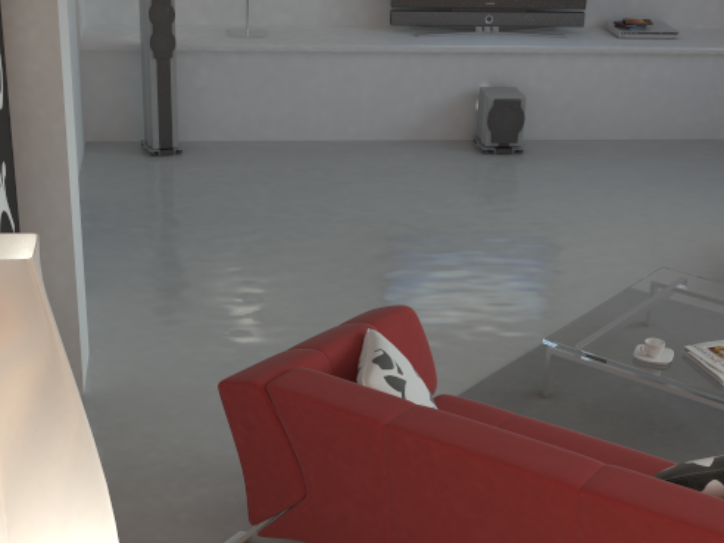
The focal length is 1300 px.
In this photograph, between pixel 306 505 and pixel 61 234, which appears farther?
pixel 61 234

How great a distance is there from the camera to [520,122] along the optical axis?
8.70 m

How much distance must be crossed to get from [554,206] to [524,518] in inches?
176

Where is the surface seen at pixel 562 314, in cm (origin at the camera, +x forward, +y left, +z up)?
(629, -97, -21)

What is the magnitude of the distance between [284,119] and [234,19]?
0.86 meters

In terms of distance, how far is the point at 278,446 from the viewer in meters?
3.94

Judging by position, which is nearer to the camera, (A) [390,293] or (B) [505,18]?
(A) [390,293]

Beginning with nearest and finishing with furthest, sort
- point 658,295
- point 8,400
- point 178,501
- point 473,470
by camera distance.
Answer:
point 8,400
point 473,470
point 178,501
point 658,295

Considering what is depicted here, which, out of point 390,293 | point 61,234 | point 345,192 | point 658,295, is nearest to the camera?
point 61,234

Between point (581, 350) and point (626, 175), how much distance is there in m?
3.44

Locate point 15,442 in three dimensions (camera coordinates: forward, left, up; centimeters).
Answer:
(194, 52, -26)

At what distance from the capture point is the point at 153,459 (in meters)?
4.86

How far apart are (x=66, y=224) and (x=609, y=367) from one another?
2207mm

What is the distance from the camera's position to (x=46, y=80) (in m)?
4.85

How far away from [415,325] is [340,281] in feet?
6.74

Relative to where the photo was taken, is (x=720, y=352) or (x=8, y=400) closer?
(x=8, y=400)

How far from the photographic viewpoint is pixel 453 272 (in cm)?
674

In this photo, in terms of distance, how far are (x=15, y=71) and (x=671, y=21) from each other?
19.6ft

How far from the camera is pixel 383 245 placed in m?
7.09

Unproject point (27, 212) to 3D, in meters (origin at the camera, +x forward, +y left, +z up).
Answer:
(5.03, 1.28, 0.22)

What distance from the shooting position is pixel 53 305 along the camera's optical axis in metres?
5.18

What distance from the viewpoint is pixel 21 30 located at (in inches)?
188

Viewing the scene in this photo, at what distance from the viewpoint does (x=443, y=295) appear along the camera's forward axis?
646 centimetres
